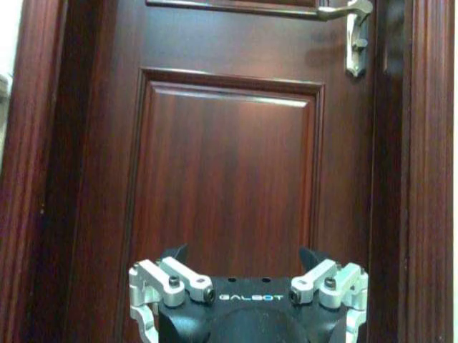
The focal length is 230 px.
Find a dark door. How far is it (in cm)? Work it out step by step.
Pixel: (229, 179)
Endpoints: (83, 167), (370, 176)
Size in pixels = √((370 − 83)² + (176 − 167)²) = 287 px
Real size ≈ 67.6 cm
Depth = focal length × real size ÷ size in pixels = 230 × 67.6 ÷ 287 = 54.2 cm
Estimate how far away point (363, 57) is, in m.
0.543
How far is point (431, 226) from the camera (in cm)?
41.3
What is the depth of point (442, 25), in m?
0.441
